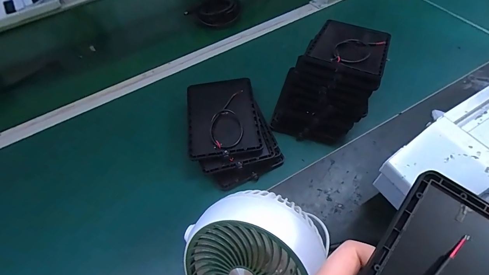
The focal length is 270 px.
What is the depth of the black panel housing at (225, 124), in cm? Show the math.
Opposite edges: (216, 81), (229, 154)
Actual span: about 12.5 cm
Apparent span = sqrt((229 - 216)^2 + (154 - 81)^2) = 74 px
Distance = focal length * actual span / apparent span = 270 * 12.5 / 74 = 45.6 cm
